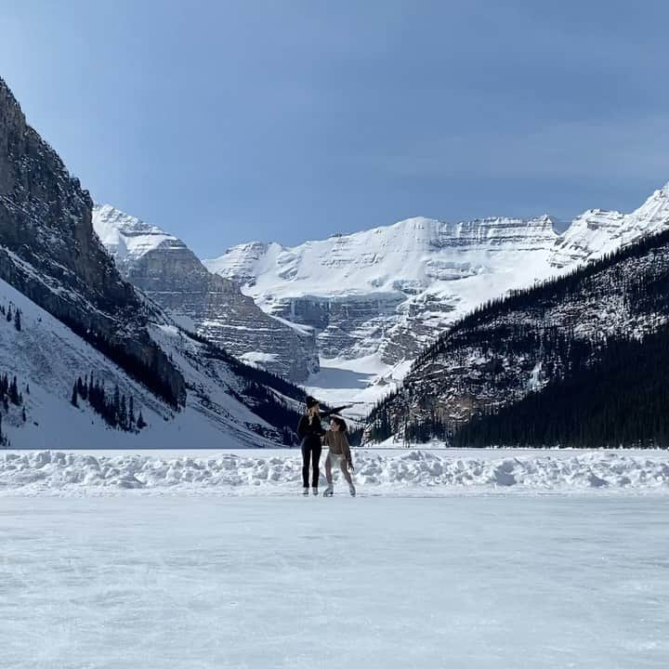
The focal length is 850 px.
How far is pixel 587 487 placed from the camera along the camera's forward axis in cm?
2591

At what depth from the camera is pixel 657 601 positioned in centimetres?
863

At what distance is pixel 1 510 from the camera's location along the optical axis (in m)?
18.2

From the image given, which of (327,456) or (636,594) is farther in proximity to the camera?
(327,456)

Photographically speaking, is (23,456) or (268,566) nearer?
(268,566)

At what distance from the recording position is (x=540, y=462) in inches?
1105

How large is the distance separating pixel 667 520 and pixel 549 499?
550 centimetres

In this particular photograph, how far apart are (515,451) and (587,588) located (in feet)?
162

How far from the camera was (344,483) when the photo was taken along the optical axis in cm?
2641

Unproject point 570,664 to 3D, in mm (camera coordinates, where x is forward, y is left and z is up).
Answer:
(6441, -1792, -2514)

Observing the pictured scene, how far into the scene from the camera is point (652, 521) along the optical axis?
1664 cm

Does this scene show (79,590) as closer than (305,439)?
Yes

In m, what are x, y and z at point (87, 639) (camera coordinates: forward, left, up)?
(7.14, 2.08, -2.57)

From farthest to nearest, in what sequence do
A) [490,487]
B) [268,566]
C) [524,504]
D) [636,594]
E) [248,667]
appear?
[490,487] > [524,504] > [268,566] > [636,594] > [248,667]

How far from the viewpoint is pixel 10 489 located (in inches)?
956

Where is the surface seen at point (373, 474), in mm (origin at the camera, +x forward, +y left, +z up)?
(26828, -1222, -4432)

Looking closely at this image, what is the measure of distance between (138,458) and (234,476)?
3574mm

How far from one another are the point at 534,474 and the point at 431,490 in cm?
418

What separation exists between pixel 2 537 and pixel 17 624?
6443 mm

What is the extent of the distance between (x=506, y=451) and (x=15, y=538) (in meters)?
39.9

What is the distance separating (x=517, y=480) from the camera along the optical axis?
86.8ft

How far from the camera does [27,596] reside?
8.95 m

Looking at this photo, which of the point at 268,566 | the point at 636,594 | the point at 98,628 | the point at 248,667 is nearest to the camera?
the point at 248,667
